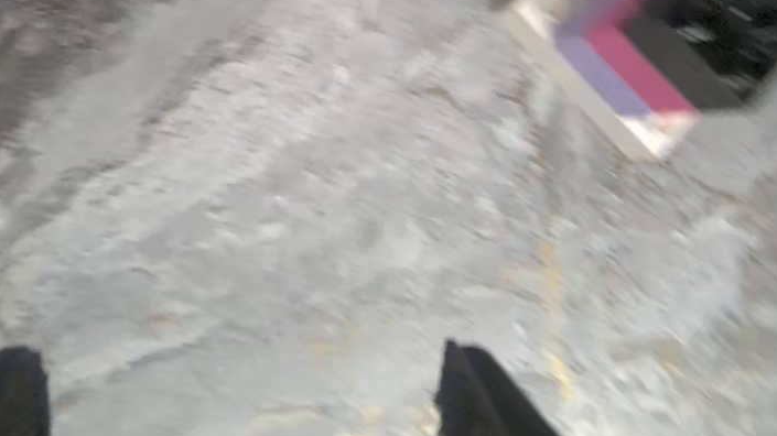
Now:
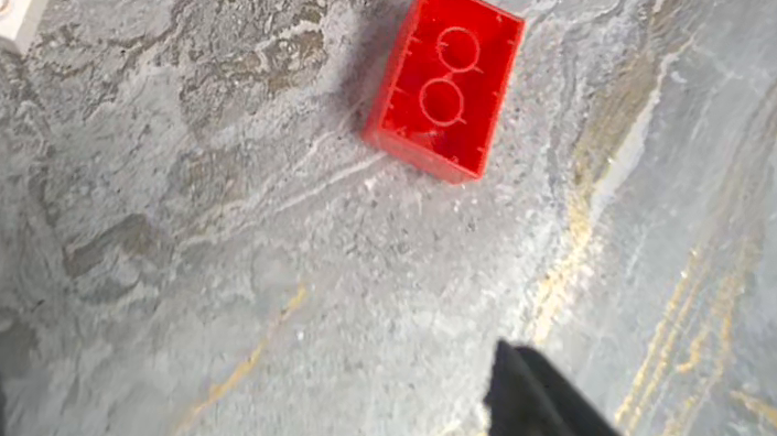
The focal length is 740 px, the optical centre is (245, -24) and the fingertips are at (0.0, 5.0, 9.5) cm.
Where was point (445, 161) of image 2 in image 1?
out of view
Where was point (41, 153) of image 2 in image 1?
[614, 245]
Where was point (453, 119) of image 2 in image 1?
out of view
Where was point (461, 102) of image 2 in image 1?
out of view
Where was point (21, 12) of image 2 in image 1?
[669, 137]
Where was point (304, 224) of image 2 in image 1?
out of view
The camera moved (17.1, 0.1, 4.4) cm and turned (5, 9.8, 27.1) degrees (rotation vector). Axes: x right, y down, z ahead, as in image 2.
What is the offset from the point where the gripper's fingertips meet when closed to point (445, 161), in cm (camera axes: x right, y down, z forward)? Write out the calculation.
Match in image 1: out of view, so can't triangulate
Depth by eye ≈ 20.9 cm
Right of the camera ≈ 5.7 cm
Down from the camera ≈ 4.9 cm
Offset = (right, down, depth) − fingertips = (5.7, 4.9, 20.9) − (0.0, 5.0, 9.5) = (5.7, -0.1, 11.4) cm
Between the fingers? no
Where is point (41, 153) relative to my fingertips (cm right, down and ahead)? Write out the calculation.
Match in image 1: (614, 245)
Lens distortion: small
Without the rotation = (614, 245) rotated by (-5, -9.8, -27.1) degrees = (567, 132)
Disparity in x = 567 − 41 = 526 px
Pixels from centre = 567 − 245 = 322 px
Depth = (focal length × move right − pixels from centre × move ahead) ÷ disparity = (740 × 17.1 − 322 × 4.4) ÷ 526 = (12654 − 1416.8) ÷ 526 = 11237.2 ÷ 526 = 21.4 cm
Right of the camera ≈ -5.9 cm
Down from the camera ≈ 4.8 cm
Offset = (right, down, depth) − fingertips = (-5.9, 4.8, 21.4) − (0.0, 5.0, 9.5) = (-5.9, -0.2, 11.9) cm
Between the fingers? no
